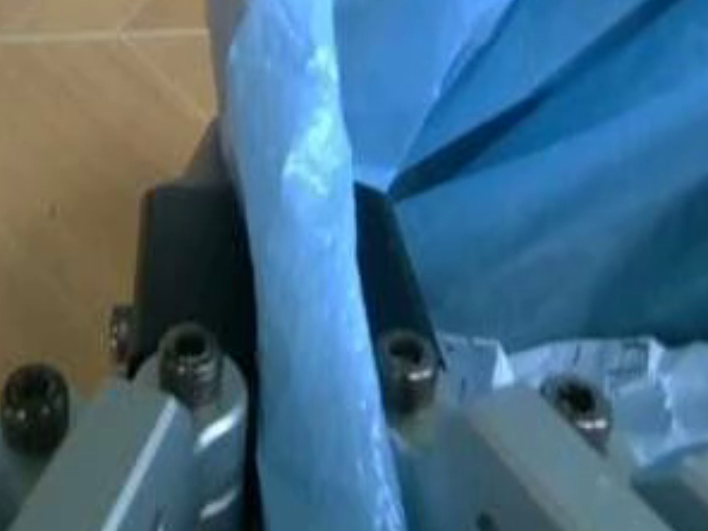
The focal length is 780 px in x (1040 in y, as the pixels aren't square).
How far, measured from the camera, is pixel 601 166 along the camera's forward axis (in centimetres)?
20.8

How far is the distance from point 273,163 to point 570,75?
5.39 inches

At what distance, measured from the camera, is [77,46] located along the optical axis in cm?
53.0

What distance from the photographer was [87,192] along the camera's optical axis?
19.50 inches

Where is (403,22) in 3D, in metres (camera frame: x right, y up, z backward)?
(0.010, 0.041, -0.177)

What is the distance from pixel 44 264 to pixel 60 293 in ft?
0.061

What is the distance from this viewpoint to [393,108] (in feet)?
0.619

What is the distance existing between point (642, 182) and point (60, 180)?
390mm

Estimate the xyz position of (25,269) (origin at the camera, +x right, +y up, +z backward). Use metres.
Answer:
(-0.209, -0.003, -0.466)

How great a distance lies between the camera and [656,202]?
0.210 m

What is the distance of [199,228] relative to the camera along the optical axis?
0.105 meters

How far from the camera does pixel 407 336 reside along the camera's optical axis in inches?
3.68

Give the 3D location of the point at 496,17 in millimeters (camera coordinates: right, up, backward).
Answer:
(31, 43, -183)

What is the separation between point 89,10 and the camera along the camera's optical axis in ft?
1.782

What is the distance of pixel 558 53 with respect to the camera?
19.7 centimetres
